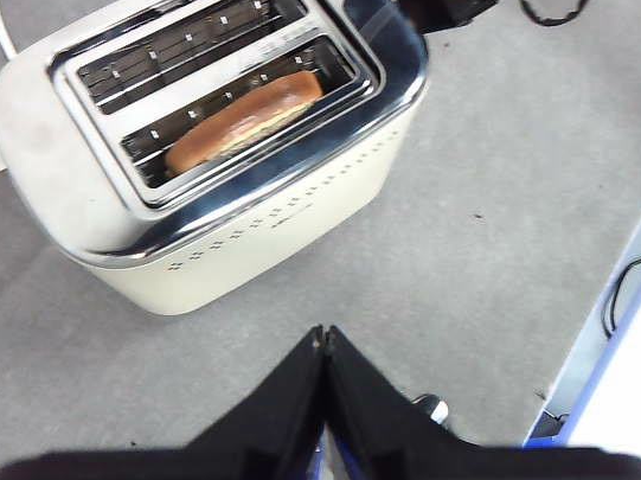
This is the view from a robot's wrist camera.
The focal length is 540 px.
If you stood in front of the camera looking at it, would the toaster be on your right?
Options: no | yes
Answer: yes
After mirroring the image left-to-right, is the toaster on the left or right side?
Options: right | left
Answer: right
